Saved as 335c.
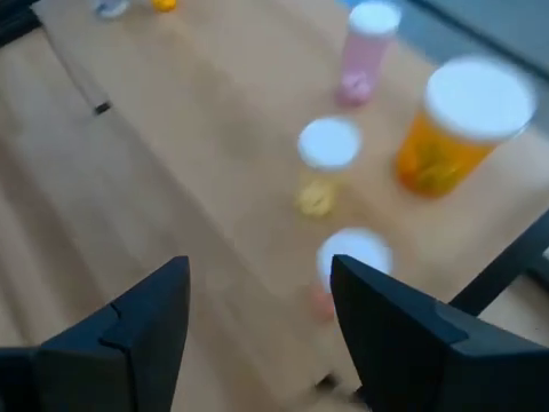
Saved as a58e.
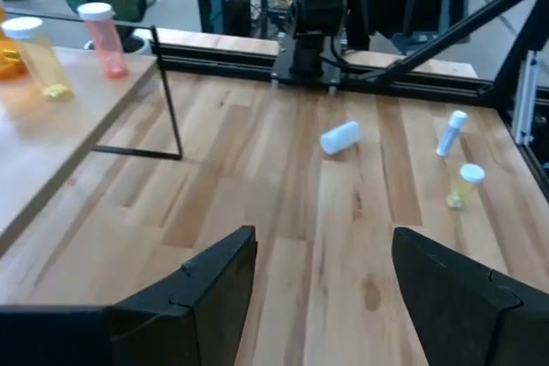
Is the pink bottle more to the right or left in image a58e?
Left
